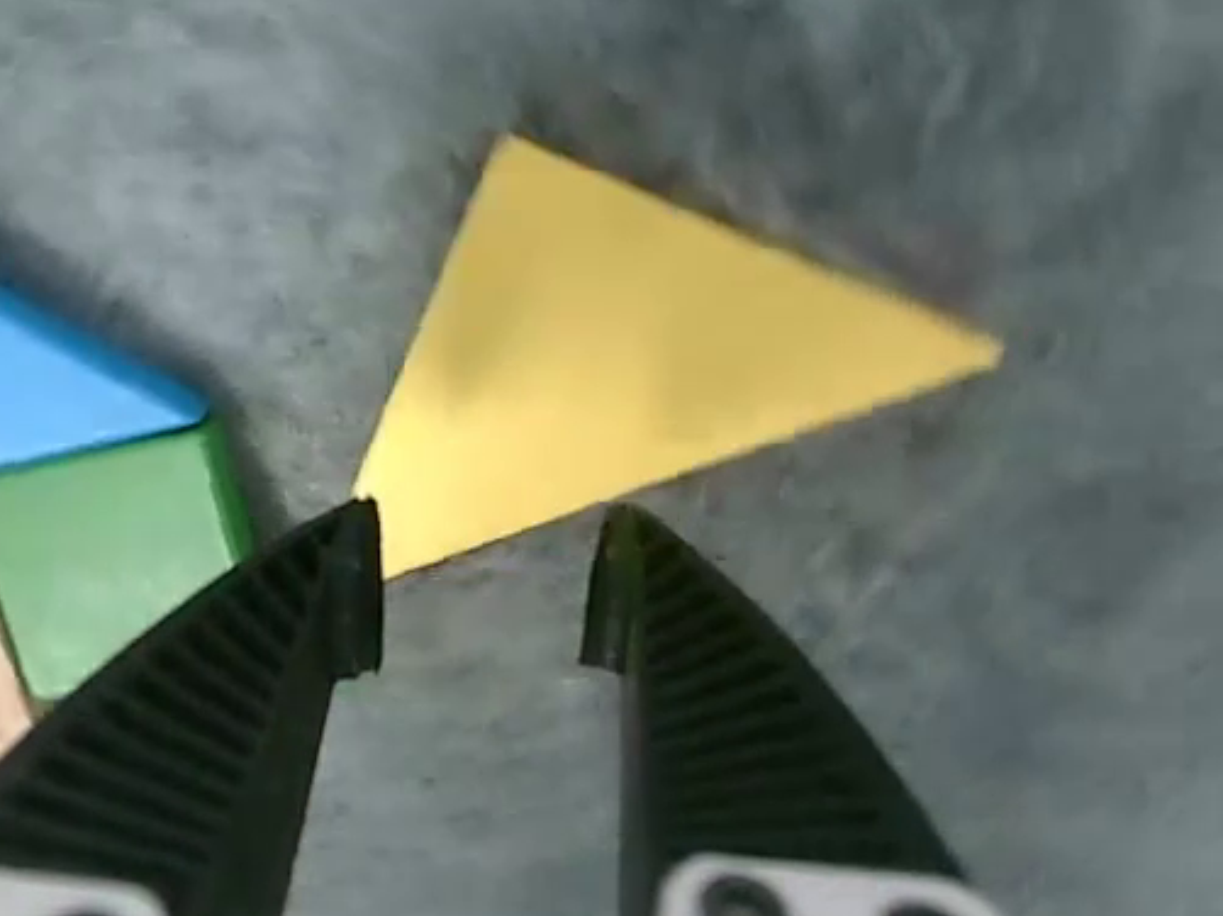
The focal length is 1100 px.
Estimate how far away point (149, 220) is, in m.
0.148
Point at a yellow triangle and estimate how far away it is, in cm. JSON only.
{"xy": [607, 347], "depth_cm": 14.3}
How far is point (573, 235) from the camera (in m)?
0.139
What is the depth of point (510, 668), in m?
0.164
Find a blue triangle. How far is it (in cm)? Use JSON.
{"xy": [18, 388], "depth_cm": 14.5}
